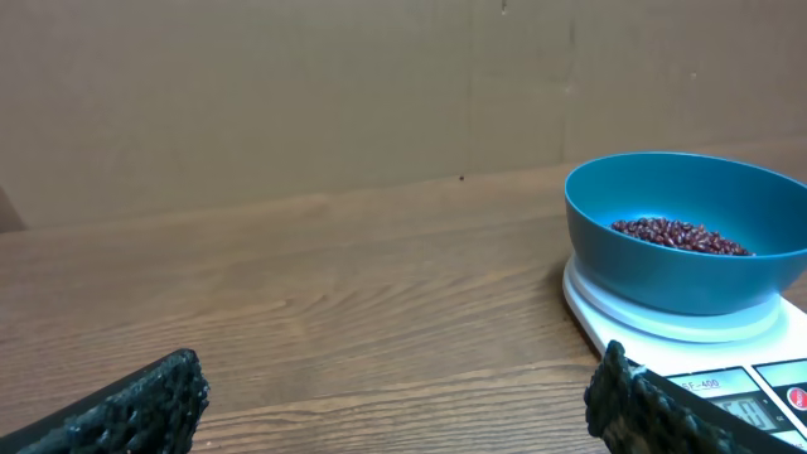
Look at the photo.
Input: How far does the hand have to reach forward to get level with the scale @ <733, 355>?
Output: approx. 5.3 inches
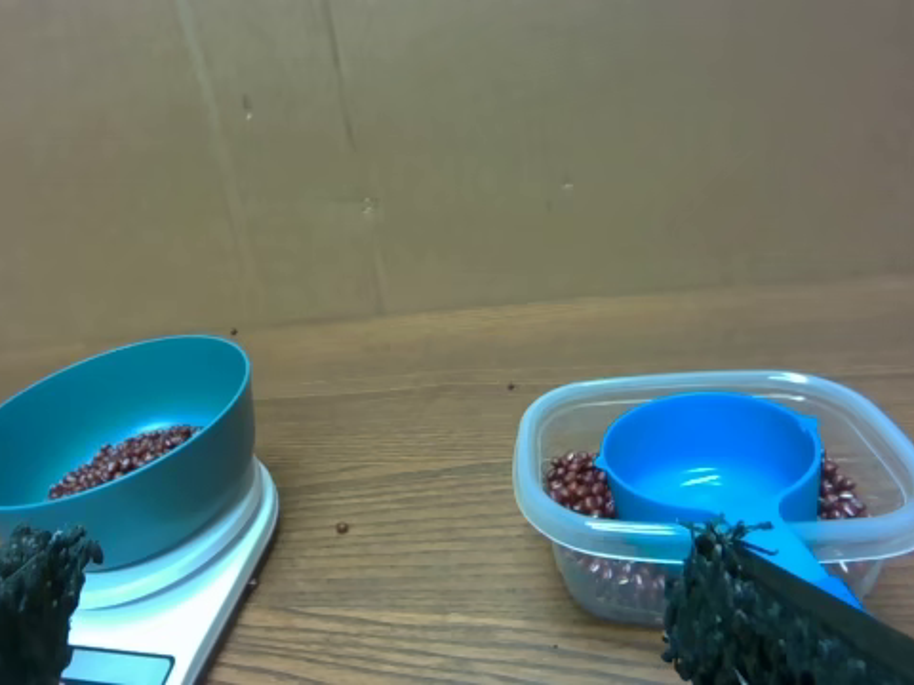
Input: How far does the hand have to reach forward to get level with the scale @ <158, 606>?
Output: approx. 6.1 inches
